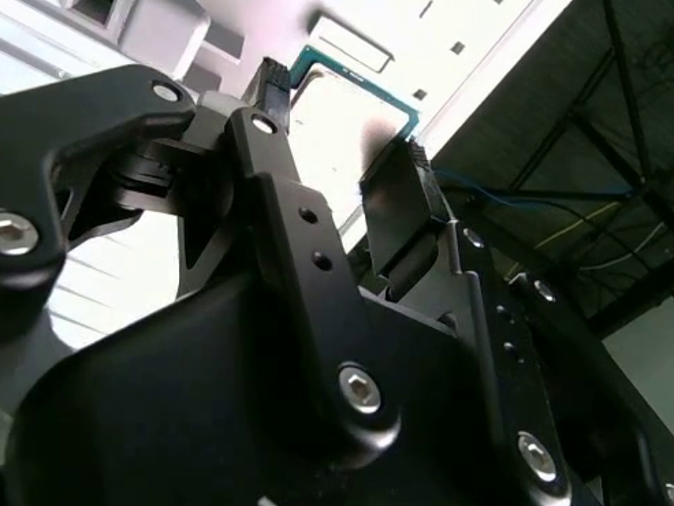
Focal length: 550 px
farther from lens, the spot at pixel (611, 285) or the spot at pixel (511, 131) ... the spot at pixel (611, 285)
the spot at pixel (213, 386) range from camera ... 0.066 m
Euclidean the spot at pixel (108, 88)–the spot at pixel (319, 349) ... 0.064 m
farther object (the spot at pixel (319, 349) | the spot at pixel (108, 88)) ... the spot at pixel (108, 88)
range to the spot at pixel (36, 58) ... 0.345 m
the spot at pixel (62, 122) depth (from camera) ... 0.082 m
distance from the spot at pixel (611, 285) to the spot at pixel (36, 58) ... 1.735 m
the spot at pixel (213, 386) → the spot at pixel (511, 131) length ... 1.382 m
